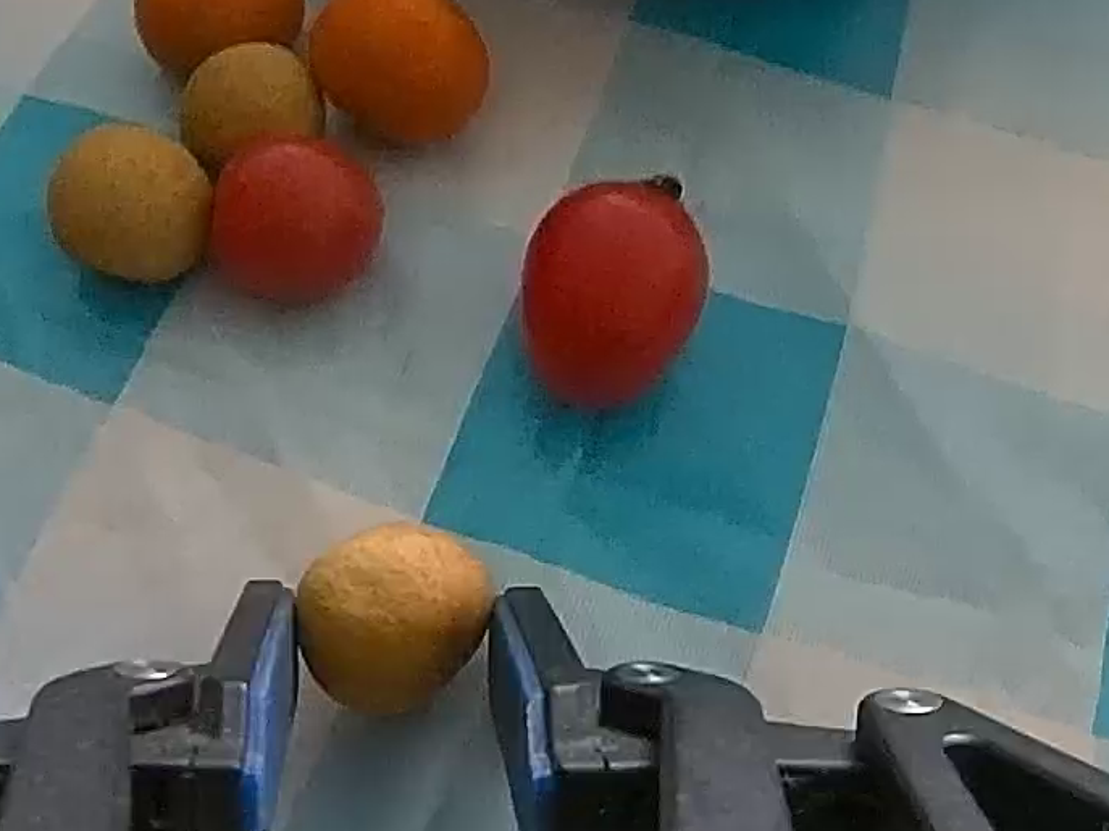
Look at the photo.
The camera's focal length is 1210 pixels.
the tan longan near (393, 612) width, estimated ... 0.9 inches
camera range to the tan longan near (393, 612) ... 5.4 inches
